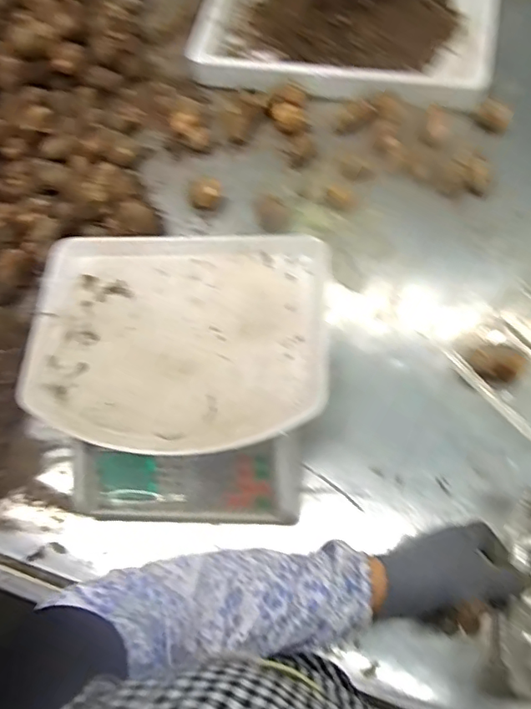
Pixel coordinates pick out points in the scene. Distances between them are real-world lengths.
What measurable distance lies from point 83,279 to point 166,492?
0.250 meters

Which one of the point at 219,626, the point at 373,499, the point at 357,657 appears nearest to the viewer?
the point at 219,626

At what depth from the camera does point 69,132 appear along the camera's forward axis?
81.2cm

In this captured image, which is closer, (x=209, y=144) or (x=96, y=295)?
(x=96, y=295)

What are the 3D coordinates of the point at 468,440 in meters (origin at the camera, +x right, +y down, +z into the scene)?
(0.235, 0.099, 0.613)

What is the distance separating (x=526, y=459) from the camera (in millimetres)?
603

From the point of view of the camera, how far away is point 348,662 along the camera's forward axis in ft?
1.766

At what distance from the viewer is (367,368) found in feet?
2.149

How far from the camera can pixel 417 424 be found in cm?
62.2

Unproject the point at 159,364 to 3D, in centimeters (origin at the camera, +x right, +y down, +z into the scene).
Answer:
(-10.6, 0.9, 55.0)

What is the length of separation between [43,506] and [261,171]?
0.531m

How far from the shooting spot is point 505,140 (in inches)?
30.00

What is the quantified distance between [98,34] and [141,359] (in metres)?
0.635

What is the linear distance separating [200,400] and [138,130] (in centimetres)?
53.7

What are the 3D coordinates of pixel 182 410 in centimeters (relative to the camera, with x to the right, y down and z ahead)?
(-8.0, 5.5, 53.2)

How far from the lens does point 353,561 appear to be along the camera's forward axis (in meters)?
0.427

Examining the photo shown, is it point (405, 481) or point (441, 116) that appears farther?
point (441, 116)

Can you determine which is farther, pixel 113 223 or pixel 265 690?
pixel 113 223

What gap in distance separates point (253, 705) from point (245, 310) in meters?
0.370

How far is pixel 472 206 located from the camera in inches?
28.39

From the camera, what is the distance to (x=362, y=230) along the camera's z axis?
0.737m

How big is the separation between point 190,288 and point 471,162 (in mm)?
449

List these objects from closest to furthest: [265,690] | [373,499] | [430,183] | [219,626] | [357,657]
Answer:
1. [265,690]
2. [219,626]
3. [357,657]
4. [373,499]
5. [430,183]
